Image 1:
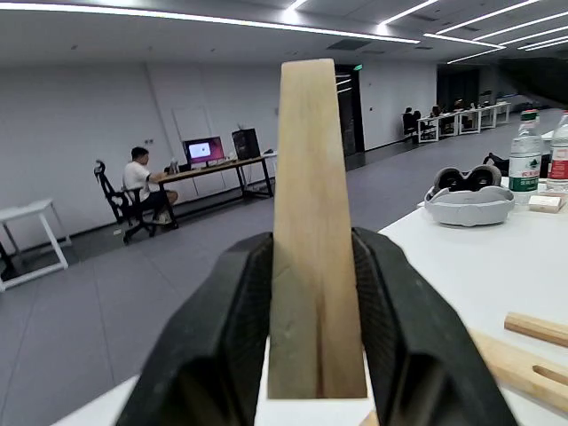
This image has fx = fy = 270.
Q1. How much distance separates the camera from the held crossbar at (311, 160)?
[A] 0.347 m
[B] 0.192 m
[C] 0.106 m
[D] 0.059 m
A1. [C] 0.106 m

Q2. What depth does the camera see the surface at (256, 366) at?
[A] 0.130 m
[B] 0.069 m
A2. [B] 0.069 m

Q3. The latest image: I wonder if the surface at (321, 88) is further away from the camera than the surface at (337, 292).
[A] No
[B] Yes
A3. [B] Yes

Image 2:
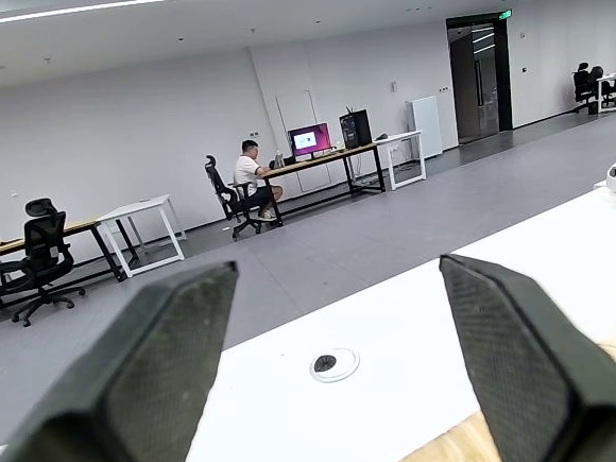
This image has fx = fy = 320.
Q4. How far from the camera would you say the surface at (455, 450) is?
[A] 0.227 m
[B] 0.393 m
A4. [A] 0.227 m

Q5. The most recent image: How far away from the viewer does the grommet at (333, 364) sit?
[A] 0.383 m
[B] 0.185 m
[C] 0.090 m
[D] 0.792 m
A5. [A] 0.383 m

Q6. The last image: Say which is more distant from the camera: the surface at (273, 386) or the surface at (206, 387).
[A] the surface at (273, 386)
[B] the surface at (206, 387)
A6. [A] the surface at (273, 386)

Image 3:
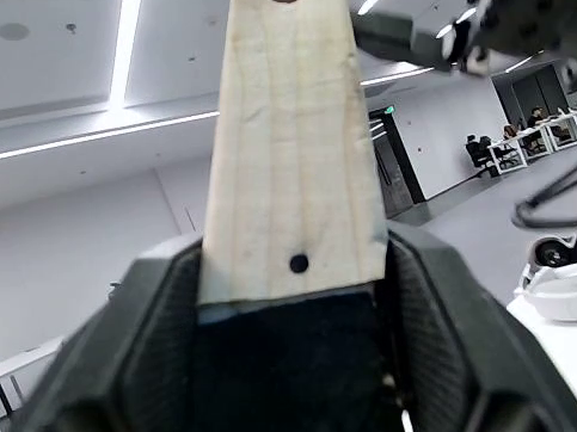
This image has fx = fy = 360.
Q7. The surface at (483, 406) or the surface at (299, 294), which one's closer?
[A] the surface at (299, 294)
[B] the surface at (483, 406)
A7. [B] the surface at (483, 406)

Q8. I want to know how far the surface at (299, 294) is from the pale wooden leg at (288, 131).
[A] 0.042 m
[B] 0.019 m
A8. [A] 0.042 m

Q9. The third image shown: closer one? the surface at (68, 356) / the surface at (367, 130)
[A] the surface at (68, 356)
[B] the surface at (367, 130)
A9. [A] the surface at (68, 356)

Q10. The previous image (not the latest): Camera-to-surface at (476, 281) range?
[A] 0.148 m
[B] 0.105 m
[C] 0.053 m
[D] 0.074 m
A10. [D] 0.074 m

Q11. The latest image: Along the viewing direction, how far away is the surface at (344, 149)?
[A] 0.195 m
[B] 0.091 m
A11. [B] 0.091 m

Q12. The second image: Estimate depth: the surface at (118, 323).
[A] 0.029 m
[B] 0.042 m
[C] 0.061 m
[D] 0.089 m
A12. [C] 0.061 m

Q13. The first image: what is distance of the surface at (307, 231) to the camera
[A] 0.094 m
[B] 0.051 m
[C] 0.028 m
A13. [A] 0.094 m

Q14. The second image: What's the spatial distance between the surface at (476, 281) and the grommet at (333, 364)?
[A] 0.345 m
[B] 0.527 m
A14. [A] 0.345 m

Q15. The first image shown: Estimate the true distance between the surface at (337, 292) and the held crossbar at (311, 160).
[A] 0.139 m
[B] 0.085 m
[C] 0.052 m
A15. [C] 0.052 m

